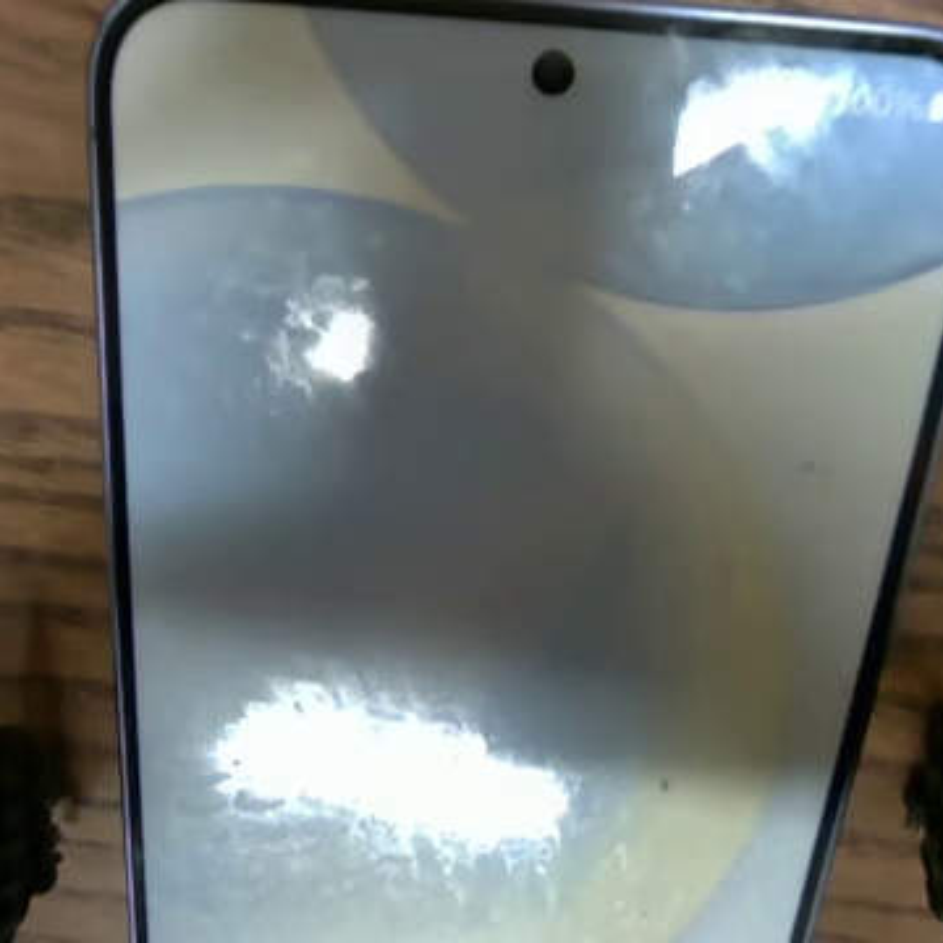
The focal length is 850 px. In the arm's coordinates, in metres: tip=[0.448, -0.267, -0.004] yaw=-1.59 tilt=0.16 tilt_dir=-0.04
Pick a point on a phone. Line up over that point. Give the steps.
Phone: pixel (512, 449)
Where the gripper would land: (452, 774)
Offset right in the picture ≈ 0.005 m
Offset up in the picture ≈ 0.039 m
Picture right, in the arm's axes = (cos(yaw), sin(yaw)) = (cos(-1.59), sin(-1.59)) = (-0.019, -1.000)
Picture up, in the arm's axes = (-sin(yaw), cos(yaw)) = (1.000, -0.019)
Move = offset right × picture right + offset up × picture up = 0.005 × (-0.019, -1.000) + 0.039 × (1.000, -0.019) = (0.039, -0.006) m
Goal = tip + move = (0.448, -0.267) + (0.039, -0.006) = (0.487, -0.273) m
Distance to move = √(0.039² + (-0.006)²) = 0.039 m
Lined up before the move (within 0.02 m)? 0.039 ≥ 0.02, so no
